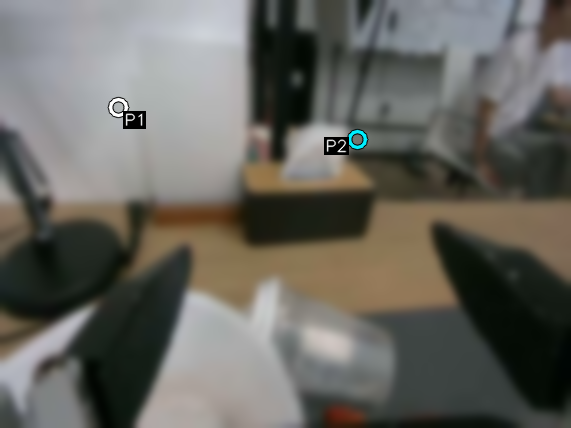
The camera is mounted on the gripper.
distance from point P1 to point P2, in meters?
2.521 metres
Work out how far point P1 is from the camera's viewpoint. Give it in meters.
0.471 metres
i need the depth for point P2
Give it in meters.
2.762 metres
